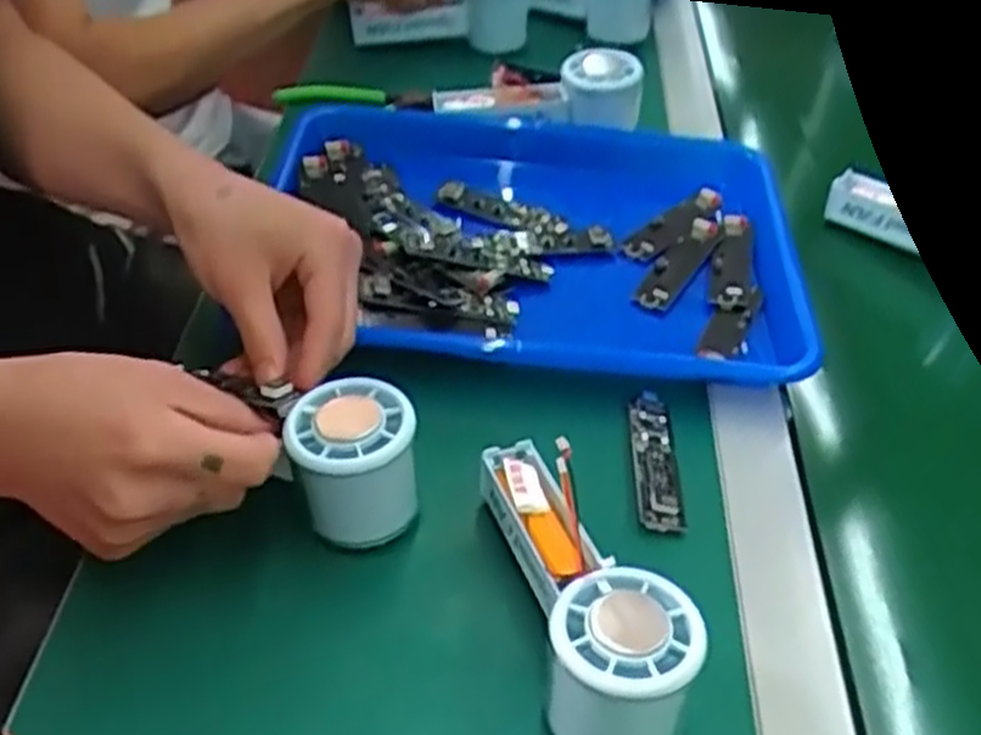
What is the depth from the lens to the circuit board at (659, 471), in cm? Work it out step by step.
Edges: (644, 390), (663, 533)
Actual span across the line of sight ~ 7.5 cm
Apparent span = sqrt((663 - 644)**2 + (533 - 390)**2) = 144 px
Focal length ~ 980 px
Distance from the camera = focal length * actual span / apparent span = 980 * 7.5 / 144 = 51.0 cm
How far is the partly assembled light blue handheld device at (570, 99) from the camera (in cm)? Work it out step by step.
Edges: (432, 92), (640, 112)
Actual span across the line of sight ~ 15.4 cm
Apparent span = sqrt((640 - 432)**2 + (112 - 92)**2) = 209 px
Distance from the camera = focal length * actual span / apparent span = 980 * 15.4 / 209 = 72.2 cm
